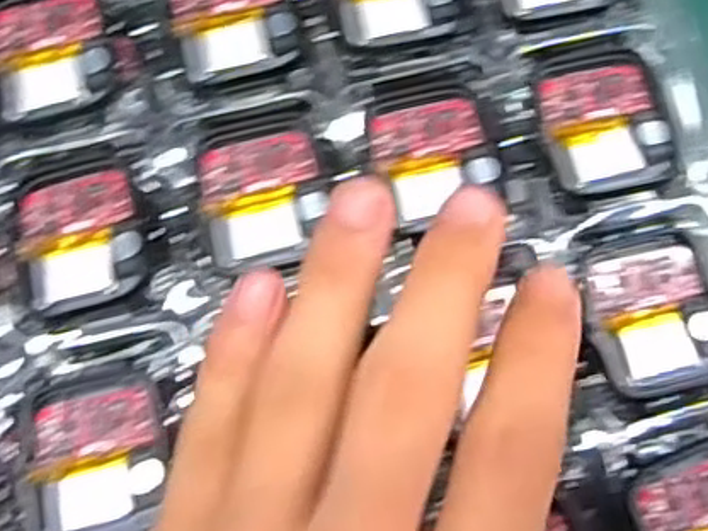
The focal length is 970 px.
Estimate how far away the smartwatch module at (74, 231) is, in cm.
26.9
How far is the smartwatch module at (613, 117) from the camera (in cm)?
27.7
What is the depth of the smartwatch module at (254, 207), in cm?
27.2
